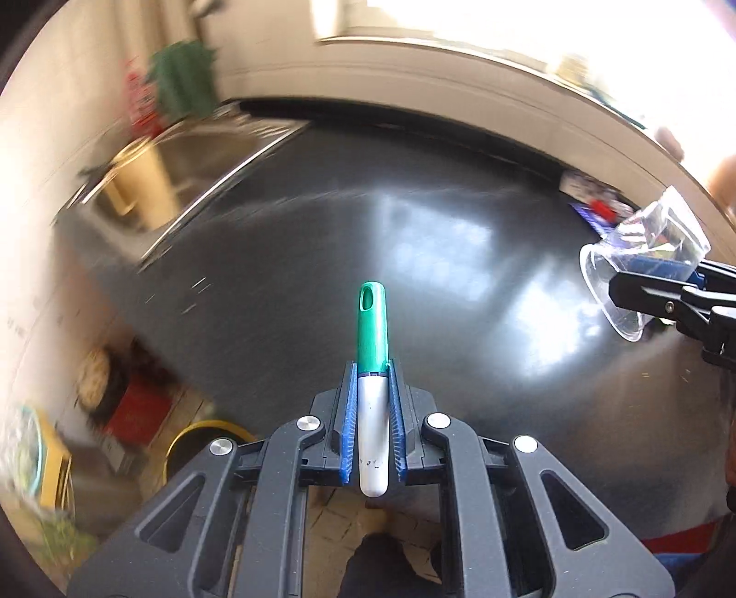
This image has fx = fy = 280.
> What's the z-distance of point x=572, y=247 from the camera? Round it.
Its depth is about 29cm.
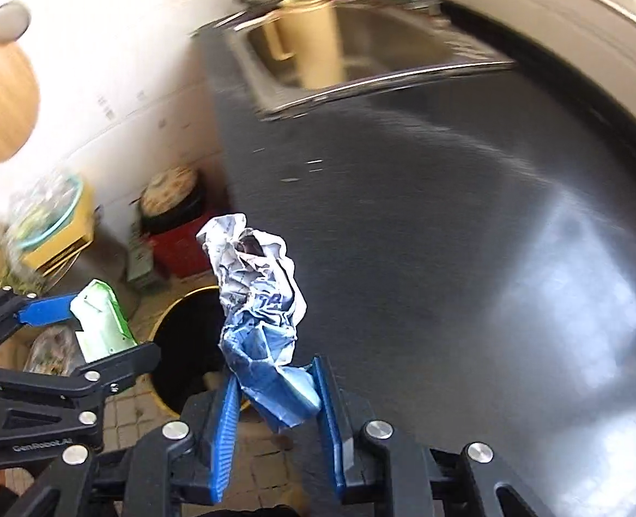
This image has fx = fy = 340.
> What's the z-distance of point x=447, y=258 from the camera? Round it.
Its depth is about 24cm.
